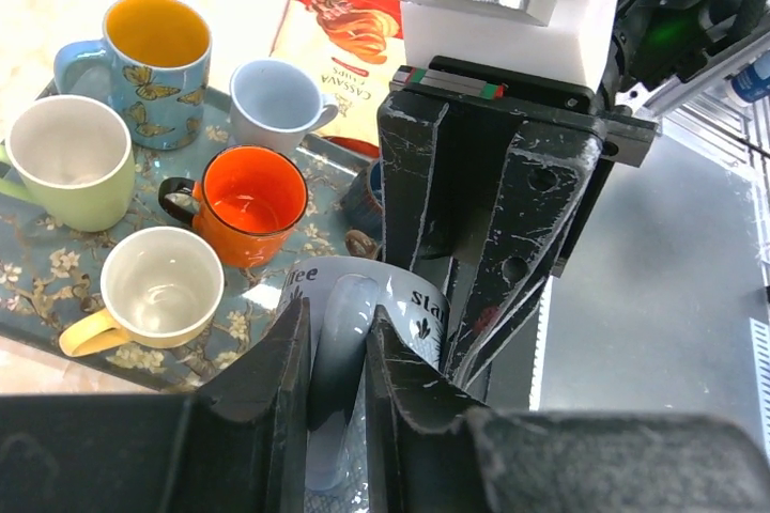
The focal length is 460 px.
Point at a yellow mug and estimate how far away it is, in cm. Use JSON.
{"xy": [162, 273], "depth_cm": 39.1}
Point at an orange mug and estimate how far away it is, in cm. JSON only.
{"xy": [249, 191], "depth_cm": 46.6}
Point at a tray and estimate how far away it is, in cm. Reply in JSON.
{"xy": [4, 266], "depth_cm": 38.5}
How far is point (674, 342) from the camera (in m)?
0.601
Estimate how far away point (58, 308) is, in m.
0.387
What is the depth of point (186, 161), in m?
0.471
